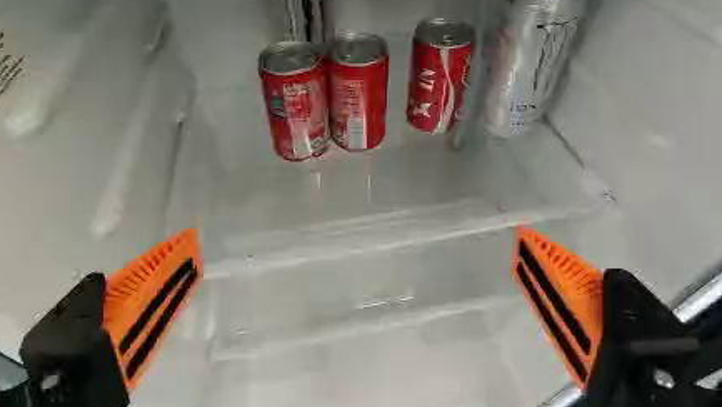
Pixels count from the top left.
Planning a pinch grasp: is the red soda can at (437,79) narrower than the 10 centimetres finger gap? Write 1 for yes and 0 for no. 1
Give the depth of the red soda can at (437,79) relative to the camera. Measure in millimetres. Close to 368 millimetres.
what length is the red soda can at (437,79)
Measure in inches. It's 4.4 inches long.
